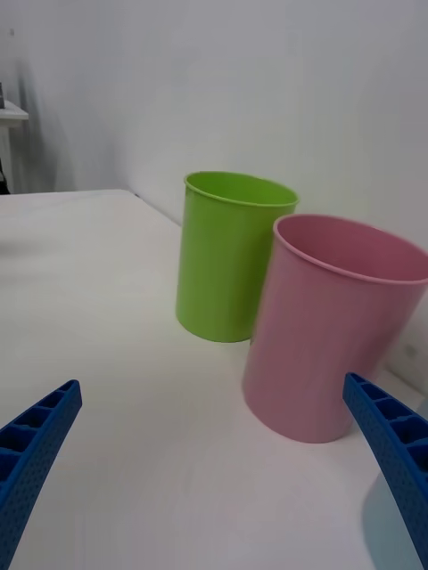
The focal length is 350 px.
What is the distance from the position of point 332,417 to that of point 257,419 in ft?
0.291

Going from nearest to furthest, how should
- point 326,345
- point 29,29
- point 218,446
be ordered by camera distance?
point 326,345 → point 218,446 → point 29,29

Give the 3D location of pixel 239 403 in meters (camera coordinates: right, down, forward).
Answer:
(0.037, 0.145, 0.440)

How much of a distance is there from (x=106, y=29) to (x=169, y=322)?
3.230 ft

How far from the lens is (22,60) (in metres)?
1.800

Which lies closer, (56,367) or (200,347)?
(56,367)

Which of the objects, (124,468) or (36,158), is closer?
(124,468)

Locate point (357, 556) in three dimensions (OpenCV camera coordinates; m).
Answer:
(0.130, 0.238, 0.307)

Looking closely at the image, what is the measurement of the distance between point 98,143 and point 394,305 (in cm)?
122.9

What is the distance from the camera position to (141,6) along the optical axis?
871 mm

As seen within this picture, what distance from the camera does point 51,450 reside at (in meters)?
0.114

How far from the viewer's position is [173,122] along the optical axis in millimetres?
868

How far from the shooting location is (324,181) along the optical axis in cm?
57.5

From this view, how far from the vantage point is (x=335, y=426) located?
0.392 m

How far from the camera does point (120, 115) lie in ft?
3.541

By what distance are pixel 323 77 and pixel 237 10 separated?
0.244 meters

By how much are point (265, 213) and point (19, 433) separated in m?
0.371

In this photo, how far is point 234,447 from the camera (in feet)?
1.259

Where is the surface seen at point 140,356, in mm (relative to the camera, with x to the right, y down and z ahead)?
(-97, 96, 485)

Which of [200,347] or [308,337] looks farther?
[200,347]

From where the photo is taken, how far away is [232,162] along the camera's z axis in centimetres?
73.3

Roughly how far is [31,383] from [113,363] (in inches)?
3.92

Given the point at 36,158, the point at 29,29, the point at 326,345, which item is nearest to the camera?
the point at 326,345
